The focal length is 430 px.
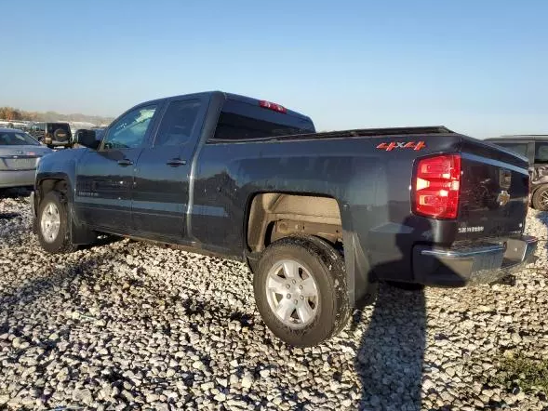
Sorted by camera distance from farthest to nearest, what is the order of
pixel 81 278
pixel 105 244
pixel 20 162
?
1. pixel 20 162
2. pixel 105 244
3. pixel 81 278

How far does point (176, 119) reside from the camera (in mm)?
4507

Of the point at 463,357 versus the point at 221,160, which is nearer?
the point at 463,357

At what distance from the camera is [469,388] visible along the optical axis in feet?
9.02

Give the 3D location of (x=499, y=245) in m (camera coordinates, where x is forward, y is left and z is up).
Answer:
(3.03, -1.61, -0.29)

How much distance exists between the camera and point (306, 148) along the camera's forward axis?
3.21 m

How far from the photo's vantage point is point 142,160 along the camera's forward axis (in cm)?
458

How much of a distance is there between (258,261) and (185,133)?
1.60 meters

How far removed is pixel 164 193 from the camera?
428 cm

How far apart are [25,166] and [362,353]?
972cm

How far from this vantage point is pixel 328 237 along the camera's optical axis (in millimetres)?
3533

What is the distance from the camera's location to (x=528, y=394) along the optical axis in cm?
266

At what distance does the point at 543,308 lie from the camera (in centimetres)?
407

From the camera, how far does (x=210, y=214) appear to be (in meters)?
3.85

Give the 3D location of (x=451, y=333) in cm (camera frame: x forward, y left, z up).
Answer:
(354, -148, -107)

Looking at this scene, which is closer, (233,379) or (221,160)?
(233,379)

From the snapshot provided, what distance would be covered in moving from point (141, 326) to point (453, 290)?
3.21m

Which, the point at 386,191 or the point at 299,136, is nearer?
the point at 386,191

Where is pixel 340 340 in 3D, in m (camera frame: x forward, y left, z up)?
(3.36, -0.53, -1.07)

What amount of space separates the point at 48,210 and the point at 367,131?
15.5ft

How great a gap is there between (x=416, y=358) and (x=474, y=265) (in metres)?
0.89

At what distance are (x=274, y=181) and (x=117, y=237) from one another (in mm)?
4281

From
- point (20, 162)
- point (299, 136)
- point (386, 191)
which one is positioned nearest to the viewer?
point (386, 191)
